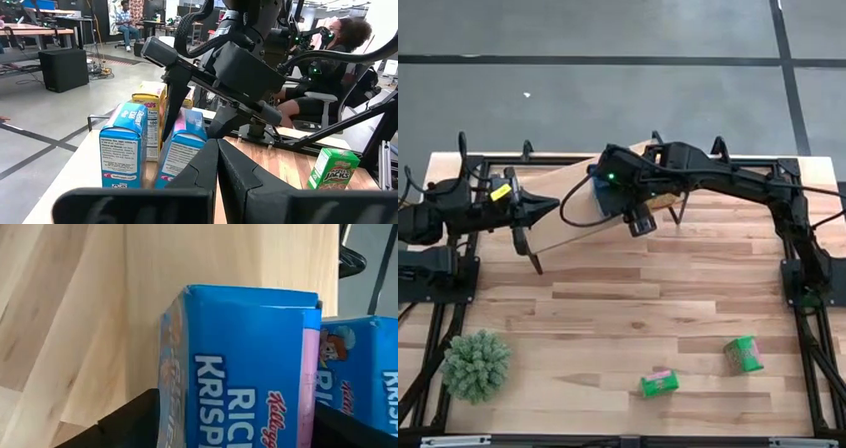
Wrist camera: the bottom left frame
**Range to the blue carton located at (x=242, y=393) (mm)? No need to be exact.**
That's 71 millimeters.

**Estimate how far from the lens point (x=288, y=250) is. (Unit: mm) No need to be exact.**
Around 237 millimeters.

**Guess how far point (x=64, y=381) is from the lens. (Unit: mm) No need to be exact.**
Looks like 294 millimeters.

